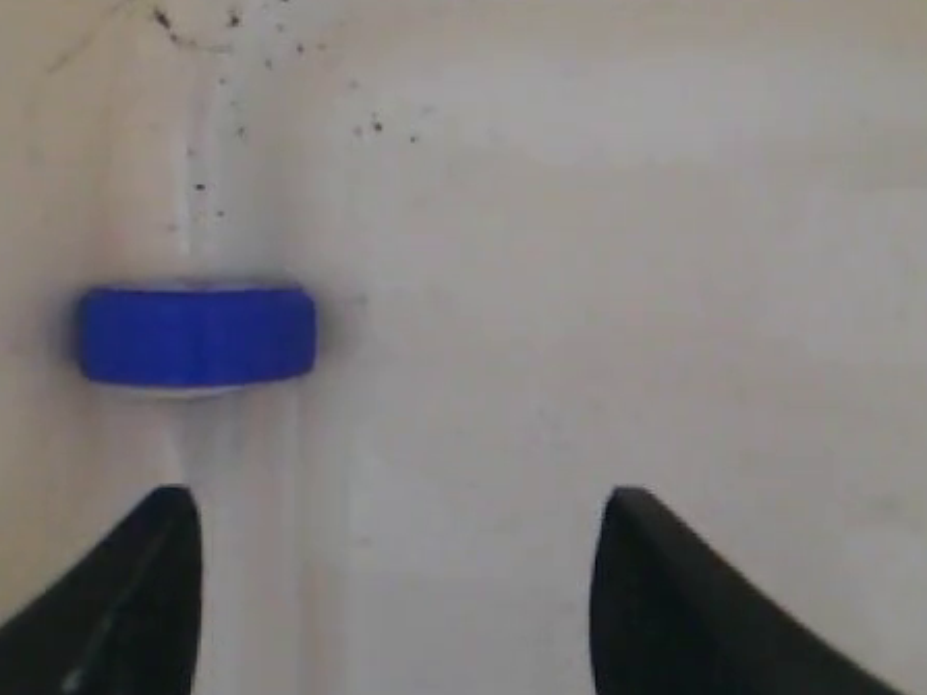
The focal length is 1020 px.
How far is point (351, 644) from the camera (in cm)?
15.9
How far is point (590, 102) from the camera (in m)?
0.145
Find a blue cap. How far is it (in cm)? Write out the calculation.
Location: (173, 339)
Endpoints: (77, 338), (316, 338)
Size in pixels = 316 - 77 = 239 px
True size ≈ 3.4 cm
Distance = focal length × true size / size in pixels = 1020 × 3.4 / 239 = 14.5 cm
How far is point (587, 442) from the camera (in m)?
0.148
